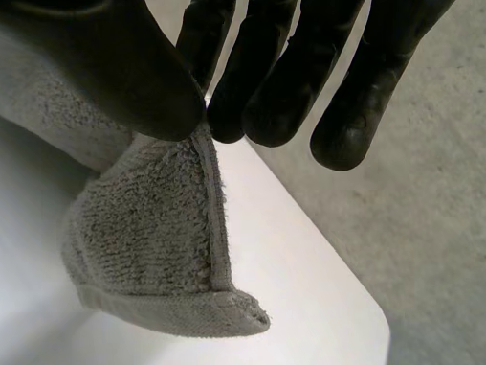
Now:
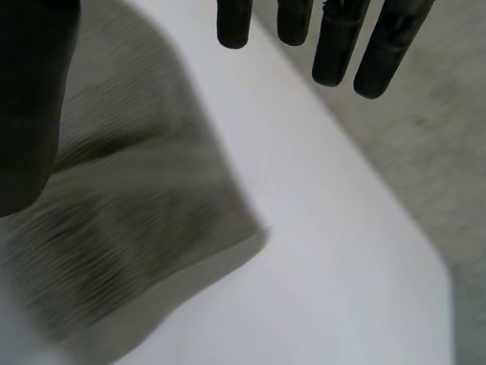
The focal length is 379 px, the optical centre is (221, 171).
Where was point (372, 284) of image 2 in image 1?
[303, 332]
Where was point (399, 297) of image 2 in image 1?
[330, 344]
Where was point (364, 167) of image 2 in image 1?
[312, 232]
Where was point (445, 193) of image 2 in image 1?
[381, 254]
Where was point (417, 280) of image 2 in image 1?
[353, 330]
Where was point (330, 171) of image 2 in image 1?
[276, 237]
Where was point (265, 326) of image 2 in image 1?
[197, 359]
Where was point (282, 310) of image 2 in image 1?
[213, 349]
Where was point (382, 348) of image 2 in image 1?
out of view
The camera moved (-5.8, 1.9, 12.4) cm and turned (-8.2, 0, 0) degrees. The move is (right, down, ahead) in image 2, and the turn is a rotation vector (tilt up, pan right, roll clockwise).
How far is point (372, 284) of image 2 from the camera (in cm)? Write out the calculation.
Match in image 1: (303, 332)
Lens distortion: small
Without the rotation = (303, 332) rotated by (8.2, 0, 0) degrees = (299, 271)
Parallax in x = 299 - 372 = -73 px
Pixels from centre = 299 - 221 = 78 px
Depth = (focal length * move right - pixels from centre * move ahead) / parallax = (379 * (-5.8) - 78 * 12.4) / (-73) = (-2198.2 - 967.2) / (-73) = -3165.4 / (-73) = 43.4 cm
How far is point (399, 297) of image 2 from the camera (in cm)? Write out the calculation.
Match in image 1: (330, 344)
Lens distortion: small
Without the rotation = (330, 344) rotated by (8.2, 0, 0) degrees = (324, 282)
Parallax in x = 324 - 399 = -75 px
Pixels from centre = 324 - 221 = 103 px
Depth = (focal length * move right - pixels from centre * move ahead) / parallax = (379 * (-5.8) - 103 * 12.4) / (-75) = (-2198.2 - 1277.2) / (-75) = -3475.4 / (-75) = 46.3 cm
